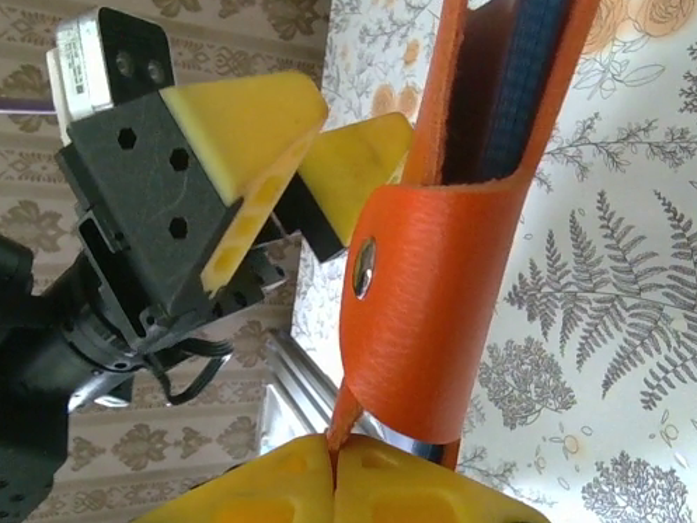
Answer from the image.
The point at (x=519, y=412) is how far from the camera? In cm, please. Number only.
33

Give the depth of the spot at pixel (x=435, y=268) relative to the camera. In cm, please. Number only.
7

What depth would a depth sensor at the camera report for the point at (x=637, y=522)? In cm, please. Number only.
26

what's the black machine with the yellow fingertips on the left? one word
robot

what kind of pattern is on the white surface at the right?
ferns and other plants

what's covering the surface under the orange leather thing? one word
tablecloth

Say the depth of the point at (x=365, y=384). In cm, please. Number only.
8

